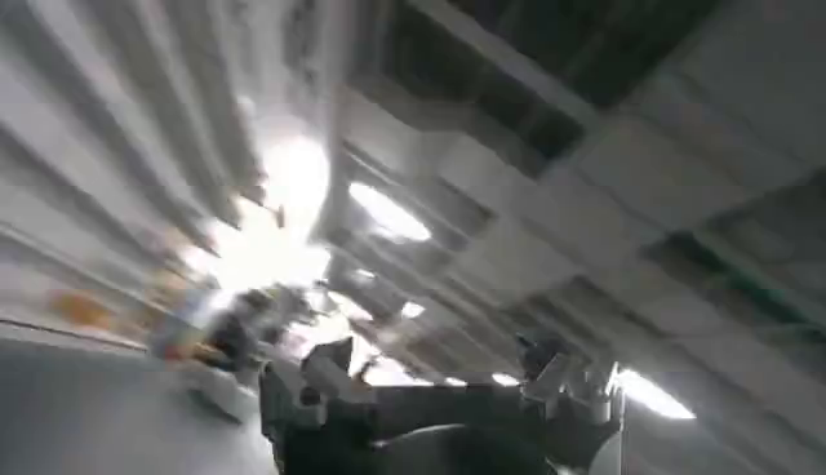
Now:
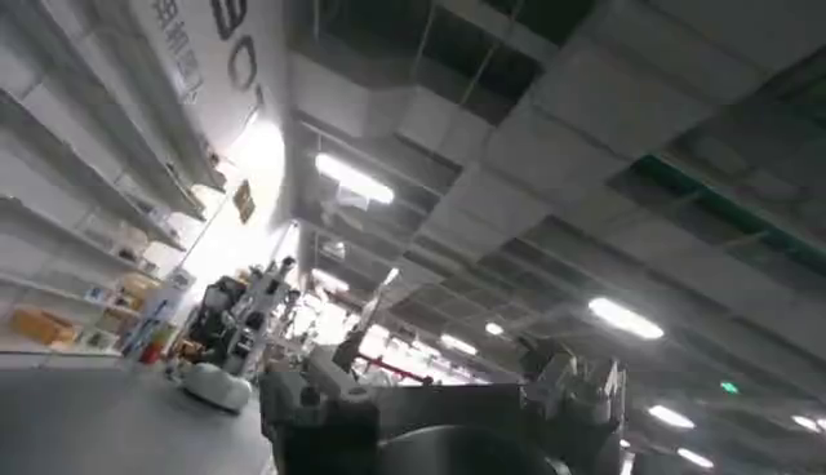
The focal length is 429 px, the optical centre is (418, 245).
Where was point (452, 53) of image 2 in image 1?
[500, 107]
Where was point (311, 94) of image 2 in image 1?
[361, 128]
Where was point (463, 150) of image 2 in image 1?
[499, 199]
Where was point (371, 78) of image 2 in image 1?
[419, 120]
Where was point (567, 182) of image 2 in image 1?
[598, 245]
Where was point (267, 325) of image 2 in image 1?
[282, 341]
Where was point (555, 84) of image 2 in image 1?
[596, 150]
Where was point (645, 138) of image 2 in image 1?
[682, 213]
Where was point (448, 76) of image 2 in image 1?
[493, 128]
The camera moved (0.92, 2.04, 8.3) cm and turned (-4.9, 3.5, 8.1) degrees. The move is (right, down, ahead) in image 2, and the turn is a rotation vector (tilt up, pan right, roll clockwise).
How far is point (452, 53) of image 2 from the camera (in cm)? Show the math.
Same point in image 1: (500, 107)
Lens distortion: small
Corrected for the turn = (500, 107) rotated by (4.9, -3.5, -8.1) degrees = (452, 58)
Parallax in y = 58 − 53 = 5 px, too small to triangulate
Depth ≈ 460.2 cm
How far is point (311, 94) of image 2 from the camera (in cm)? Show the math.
Same point in image 1: (361, 128)
Lens distortion: small
Corrected for the turn = (361, 128) rotated by (4.9, -3.5, -8.1) degrees = (313, 98)
Parallax in y = 98 − 94 = 4 px, too small to triangulate
Depth ≈ 537.8 cm
